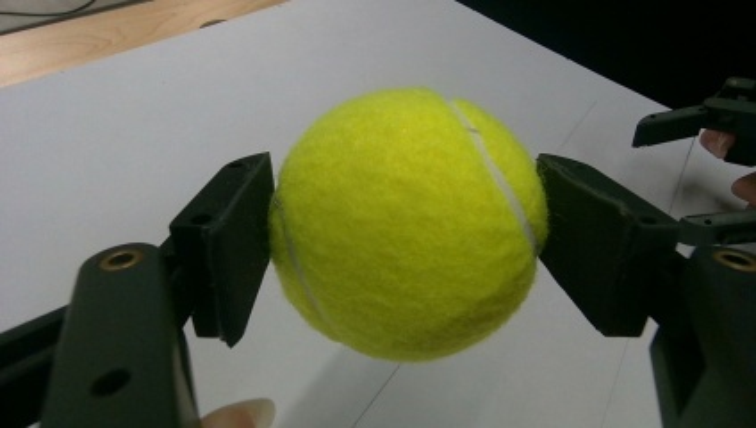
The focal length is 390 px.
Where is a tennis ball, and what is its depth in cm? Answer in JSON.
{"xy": [407, 218], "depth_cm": 7.8}
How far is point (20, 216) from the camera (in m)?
0.20
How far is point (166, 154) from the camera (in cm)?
23.8
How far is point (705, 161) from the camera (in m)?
0.35
